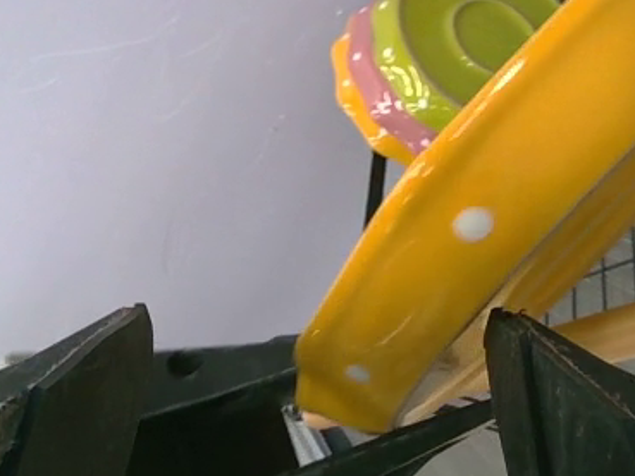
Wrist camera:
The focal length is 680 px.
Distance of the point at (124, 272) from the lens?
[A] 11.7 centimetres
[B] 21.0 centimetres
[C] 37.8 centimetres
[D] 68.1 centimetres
D
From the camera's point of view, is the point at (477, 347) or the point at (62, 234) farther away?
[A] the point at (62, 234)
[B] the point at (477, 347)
A
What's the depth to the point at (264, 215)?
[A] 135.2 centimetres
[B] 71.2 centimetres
B
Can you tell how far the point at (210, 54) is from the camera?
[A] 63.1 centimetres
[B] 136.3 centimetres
A
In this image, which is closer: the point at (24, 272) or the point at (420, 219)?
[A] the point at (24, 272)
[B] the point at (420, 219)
B
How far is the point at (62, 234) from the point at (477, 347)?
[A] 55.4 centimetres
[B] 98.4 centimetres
A
